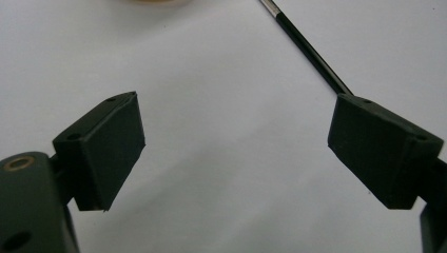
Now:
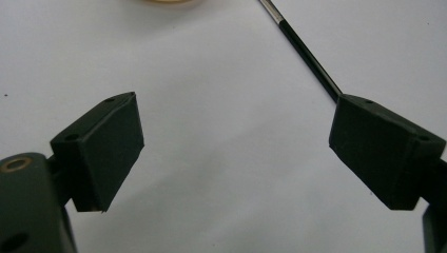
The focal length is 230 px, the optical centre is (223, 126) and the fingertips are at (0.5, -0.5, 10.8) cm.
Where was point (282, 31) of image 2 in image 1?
[280, 24]
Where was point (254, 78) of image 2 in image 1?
[252, 76]
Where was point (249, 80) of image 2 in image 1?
[247, 79]
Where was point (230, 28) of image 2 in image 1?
[224, 25]
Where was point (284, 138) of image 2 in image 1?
[286, 139]
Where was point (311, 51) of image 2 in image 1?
[311, 44]
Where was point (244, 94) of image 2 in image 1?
[242, 93]
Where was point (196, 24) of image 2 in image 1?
[188, 22]
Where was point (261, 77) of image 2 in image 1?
[260, 75]
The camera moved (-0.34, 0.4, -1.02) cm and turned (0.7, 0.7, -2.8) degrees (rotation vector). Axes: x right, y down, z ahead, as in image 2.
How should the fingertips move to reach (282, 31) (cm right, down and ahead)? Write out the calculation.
Match in image 1: (280, 24)
Lens distortion: small
With the camera's turn undone = (280, 24) rotated by (-0.7, -0.7, 2.8) degrees = (282, 30)
Parallax in y = 30 - 31 = -1 px, too small to triangulate
Depth by eye: about 20.8 cm
Right of the camera = (x - centre x) * depth / focal length = (282 - 223) * 20.8 / 230 = 5.3 cm
Down from the camera = (y - centre y) * depth / focal length = (31 - 126) * 20.8 / 230 = -8.6 cm
From the fingertips = (right, down, depth) - fingertips = (5.3, -8.6, 20.8) - (0.5, -0.5, 10.8) = (4.8, -8.1, 10.0) cm
Between the fingers? no
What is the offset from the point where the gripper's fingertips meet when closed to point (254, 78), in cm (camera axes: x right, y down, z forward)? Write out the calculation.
Match in image 1: (252, 76)
Lens distortion: small
With the camera's turn undone = (252, 76) rotated by (-0.7, -0.7, 2.8) degrees = (251, 80)
Parallax in x = 251 - 254 = -3 px, too small to triangulate
Depth by eye: about 18.0 cm
Right of the camera = (x - centre x) * depth / focal length = (254 - 223) * 18.0 / 230 = 2.4 cm
Down from the camera = (y - centre y) * depth / focal length = (78 - 126) * 18.0 / 230 = -3.8 cm
From the fingertips = (right, down, depth) - fingertips = (2.4, -3.8, 18.0) - (0.5, -0.5, 10.8) = (1.9, -3.3, 7.2) cm
Between the fingers? no
